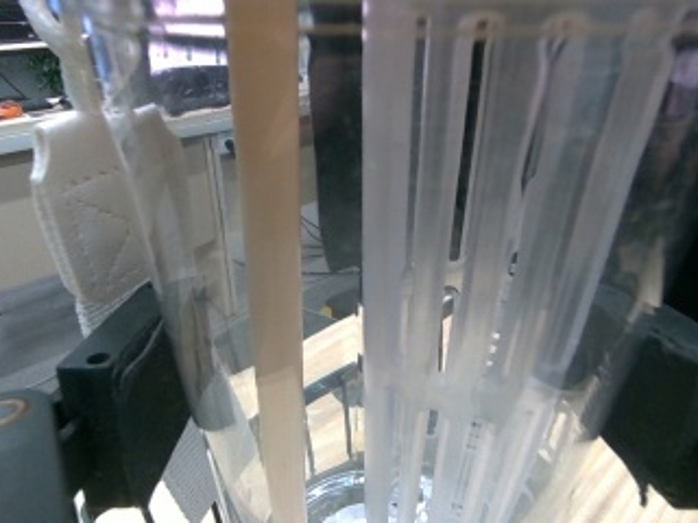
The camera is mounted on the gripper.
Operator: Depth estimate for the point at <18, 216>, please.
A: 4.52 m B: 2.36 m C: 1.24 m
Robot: C: 1.24 m
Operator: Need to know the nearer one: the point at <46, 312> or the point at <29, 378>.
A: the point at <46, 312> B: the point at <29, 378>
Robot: B: the point at <29, 378>
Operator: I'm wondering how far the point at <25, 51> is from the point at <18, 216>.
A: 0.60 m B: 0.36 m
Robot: A: 0.60 m
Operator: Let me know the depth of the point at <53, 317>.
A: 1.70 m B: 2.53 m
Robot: A: 1.70 m
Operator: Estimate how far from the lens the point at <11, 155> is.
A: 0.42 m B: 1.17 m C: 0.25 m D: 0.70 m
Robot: B: 1.17 m
